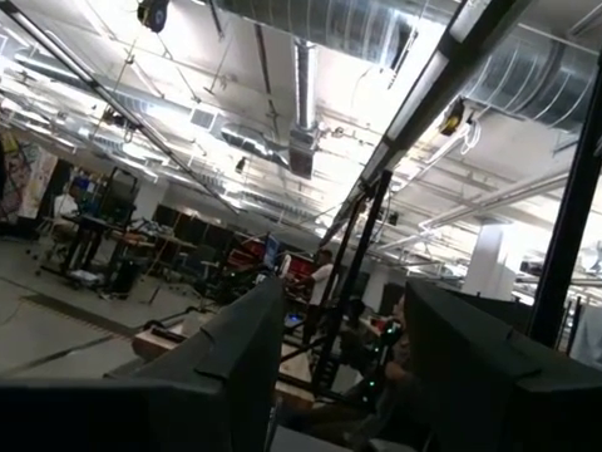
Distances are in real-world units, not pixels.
The spot at [561, 226] lies at a distance from the spot at [317, 55] of about 9.9 feet.
The actual distance between the spot at [149, 301] and the spot at [460, 252] is close to 14.3 feet.
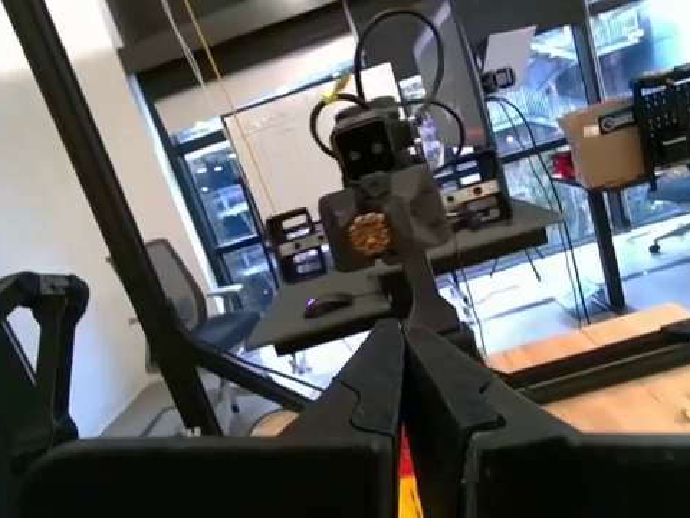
The spot at [111, 295] lies at a distance from the spot at [101, 284] of about 0.4 feet.
The actual distance between the spot at [575, 333] and the spot at [555, 97] is close to 10.2 feet.
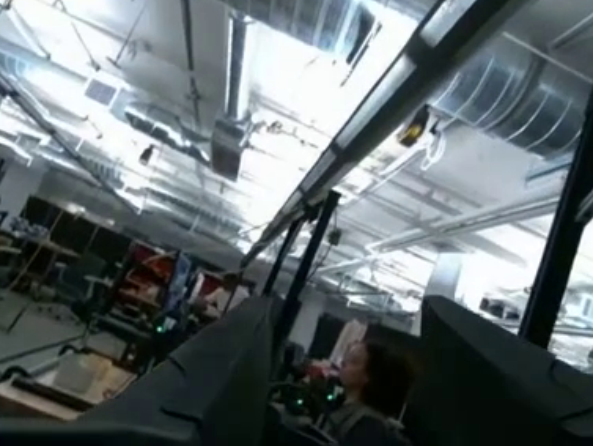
The spot at [76, 415] lies at a distance from the spot at [239, 185] of about 13.9 feet.
The actual distance between the spot at [430, 158] and the spot at [0, 123] is close to 15.1 feet.
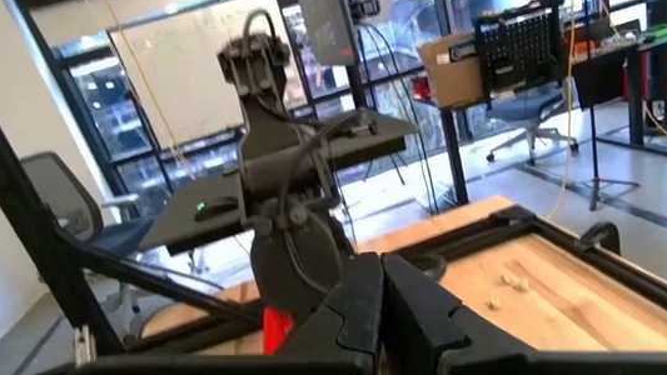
The spot at [104, 354] lies at a distance from the spot at [322, 166] of about 1.6 feet.
The actual distance between the spot at [43, 14] and the spot at [493, 124] is close to 12.2 feet.
